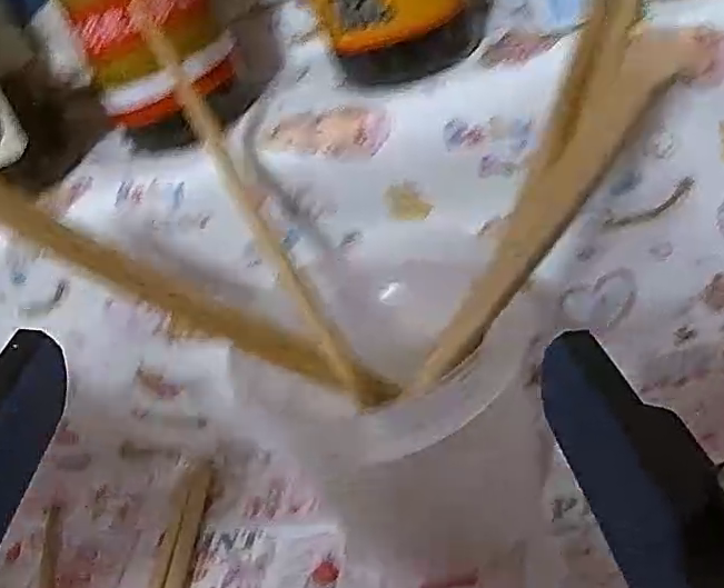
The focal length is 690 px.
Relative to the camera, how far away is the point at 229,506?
0.306m

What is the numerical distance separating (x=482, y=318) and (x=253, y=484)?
0.180 metres

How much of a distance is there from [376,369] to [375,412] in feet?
0.210

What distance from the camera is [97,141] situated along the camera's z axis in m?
0.326

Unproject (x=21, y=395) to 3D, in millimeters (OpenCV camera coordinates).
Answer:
(-51, 17, 94)

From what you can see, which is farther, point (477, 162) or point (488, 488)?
point (477, 162)

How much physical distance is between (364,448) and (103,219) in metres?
0.150

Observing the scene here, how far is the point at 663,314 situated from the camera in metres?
0.280

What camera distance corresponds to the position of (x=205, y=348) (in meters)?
0.303

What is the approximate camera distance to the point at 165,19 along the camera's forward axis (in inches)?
9.62

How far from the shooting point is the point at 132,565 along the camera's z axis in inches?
11.36

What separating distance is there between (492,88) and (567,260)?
0.079 metres

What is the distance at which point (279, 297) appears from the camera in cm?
28.3

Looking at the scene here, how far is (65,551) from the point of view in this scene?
1.000ft

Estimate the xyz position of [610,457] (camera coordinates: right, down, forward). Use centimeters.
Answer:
(3.5, 2.4, 9.1)

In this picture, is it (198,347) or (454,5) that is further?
(198,347)

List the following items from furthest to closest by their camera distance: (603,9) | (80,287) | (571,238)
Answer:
(80,287)
(571,238)
(603,9)

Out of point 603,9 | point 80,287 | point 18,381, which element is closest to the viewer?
point 18,381

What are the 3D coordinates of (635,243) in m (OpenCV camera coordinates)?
(0.109, -0.016, 0.257)

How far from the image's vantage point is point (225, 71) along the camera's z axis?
271 millimetres

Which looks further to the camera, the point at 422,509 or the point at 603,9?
the point at 422,509

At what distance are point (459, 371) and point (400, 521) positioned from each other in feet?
0.214

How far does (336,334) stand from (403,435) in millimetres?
56
